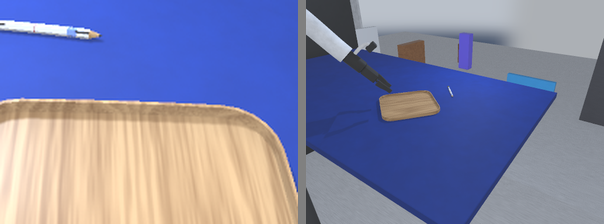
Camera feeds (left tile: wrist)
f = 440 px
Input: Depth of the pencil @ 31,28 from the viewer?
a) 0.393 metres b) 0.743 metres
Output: a
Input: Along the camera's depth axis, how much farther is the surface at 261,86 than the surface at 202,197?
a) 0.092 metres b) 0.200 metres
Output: a
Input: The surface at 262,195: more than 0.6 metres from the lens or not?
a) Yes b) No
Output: b
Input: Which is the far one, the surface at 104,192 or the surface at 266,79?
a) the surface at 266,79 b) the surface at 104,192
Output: a
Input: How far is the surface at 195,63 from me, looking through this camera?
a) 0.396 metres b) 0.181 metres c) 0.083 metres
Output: a
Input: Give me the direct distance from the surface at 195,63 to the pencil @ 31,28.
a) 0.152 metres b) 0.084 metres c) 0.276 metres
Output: a
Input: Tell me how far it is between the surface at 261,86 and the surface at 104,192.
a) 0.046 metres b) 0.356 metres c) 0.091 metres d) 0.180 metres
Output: d
